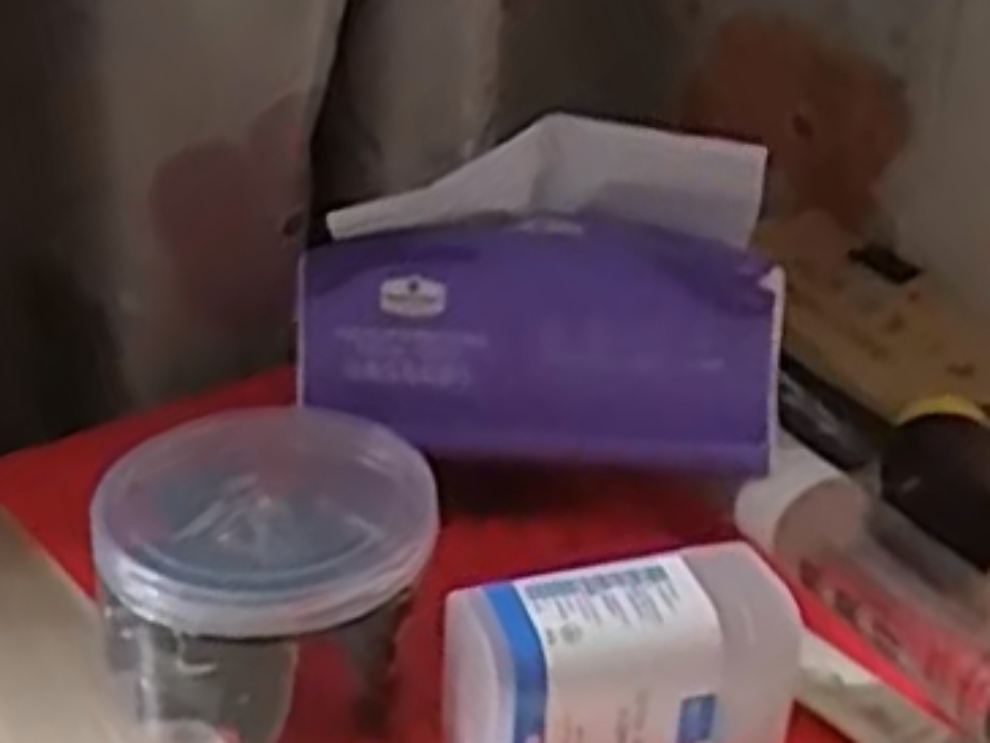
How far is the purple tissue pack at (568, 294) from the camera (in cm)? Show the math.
Endpoints: (298, 294), (783, 294)
True size ≈ 15.9 cm
Apparent size = 783 - 298 = 485 px
Focal length ≈ 1610 px
Depth = focal length × true size / apparent size = 1610 × 15.9 / 485 = 52.8 cm
